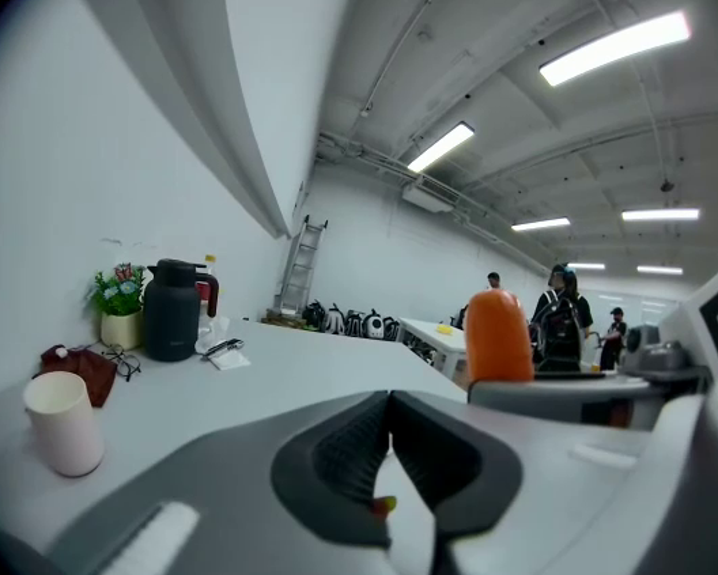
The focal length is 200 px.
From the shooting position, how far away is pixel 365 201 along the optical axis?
3.640 metres

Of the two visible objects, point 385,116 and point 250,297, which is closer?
point 250,297

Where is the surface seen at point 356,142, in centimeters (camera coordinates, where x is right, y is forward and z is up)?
(-7.0, 265.3, 212.9)

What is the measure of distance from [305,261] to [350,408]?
3495mm

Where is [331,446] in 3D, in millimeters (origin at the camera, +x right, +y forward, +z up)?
(-11, 62, -56)

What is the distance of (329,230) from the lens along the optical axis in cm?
349.9

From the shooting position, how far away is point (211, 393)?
0.325m

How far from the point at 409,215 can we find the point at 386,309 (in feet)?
6.241

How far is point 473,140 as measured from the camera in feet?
7.444

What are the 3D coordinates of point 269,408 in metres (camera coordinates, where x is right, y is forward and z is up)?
(-0.170, 0.339, -0.223)

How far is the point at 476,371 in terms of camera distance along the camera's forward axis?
0.121 metres

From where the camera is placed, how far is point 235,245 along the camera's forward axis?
1.271 metres

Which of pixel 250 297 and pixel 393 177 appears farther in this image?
pixel 393 177

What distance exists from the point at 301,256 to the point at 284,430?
3527 mm

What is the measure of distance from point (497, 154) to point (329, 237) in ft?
9.860

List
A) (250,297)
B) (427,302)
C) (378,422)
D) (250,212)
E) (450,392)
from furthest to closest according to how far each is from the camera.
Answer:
1. (427,302)
2. (250,297)
3. (250,212)
4. (450,392)
5. (378,422)

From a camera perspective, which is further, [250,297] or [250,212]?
[250,297]

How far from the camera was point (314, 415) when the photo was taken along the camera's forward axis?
77 mm

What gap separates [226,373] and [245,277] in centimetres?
142.6

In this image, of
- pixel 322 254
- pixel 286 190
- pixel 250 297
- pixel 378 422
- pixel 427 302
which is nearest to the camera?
pixel 378 422

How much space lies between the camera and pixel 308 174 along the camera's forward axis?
2997 millimetres

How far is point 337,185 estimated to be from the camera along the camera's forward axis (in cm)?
352.0

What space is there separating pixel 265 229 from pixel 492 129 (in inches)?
119.00
